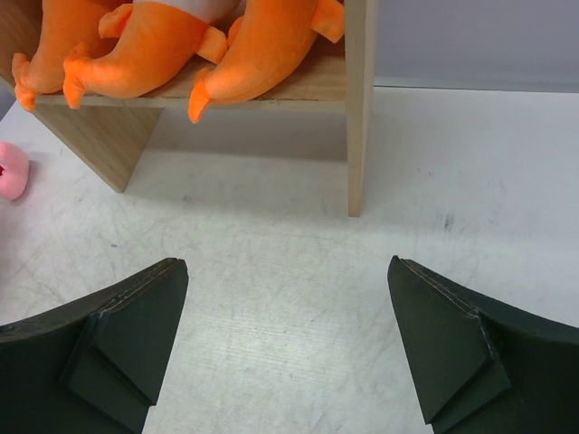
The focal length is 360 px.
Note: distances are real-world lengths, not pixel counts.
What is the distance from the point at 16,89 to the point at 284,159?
34.5 centimetres

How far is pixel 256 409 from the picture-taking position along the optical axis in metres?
0.40

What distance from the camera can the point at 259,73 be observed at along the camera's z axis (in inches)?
11.92

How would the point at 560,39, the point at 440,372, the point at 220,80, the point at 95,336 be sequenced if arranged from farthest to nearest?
the point at 560,39
the point at 220,80
the point at 440,372
the point at 95,336

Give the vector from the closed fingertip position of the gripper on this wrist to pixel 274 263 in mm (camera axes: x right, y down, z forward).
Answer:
(-15, 46, 335)

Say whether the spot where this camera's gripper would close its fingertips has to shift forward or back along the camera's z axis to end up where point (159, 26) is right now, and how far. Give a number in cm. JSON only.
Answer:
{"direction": "forward", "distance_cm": 17.6}

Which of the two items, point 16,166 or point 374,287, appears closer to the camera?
point 374,287

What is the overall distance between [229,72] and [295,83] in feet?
0.21

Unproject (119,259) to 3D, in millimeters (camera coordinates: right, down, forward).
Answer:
(-249, 66, 526)

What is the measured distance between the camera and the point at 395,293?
0.14 m

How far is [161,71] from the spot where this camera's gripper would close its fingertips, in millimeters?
276

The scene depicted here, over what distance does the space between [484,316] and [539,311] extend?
0.41 m

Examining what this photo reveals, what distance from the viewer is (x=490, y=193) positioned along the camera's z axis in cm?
48.4

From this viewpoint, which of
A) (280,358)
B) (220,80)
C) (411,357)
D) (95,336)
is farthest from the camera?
(280,358)

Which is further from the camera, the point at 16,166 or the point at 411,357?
the point at 16,166

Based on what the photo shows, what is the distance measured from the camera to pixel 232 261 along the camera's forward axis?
19.51 inches

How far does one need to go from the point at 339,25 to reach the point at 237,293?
0.34 metres

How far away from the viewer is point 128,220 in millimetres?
558

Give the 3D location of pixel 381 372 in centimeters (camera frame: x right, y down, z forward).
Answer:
(10.6, 17.7, 40.1)

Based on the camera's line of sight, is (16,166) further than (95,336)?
Yes

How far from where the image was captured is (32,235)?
0.57 m

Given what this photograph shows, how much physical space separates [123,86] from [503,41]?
531 millimetres

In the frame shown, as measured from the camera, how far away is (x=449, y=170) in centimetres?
51.2

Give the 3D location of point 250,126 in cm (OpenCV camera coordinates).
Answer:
(-6.4, -15.4, 61.3)

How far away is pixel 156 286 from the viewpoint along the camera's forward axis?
0.12m

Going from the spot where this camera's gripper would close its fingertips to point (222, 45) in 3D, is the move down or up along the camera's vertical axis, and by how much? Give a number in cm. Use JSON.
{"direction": "up", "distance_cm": 18.5}

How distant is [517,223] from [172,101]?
445mm
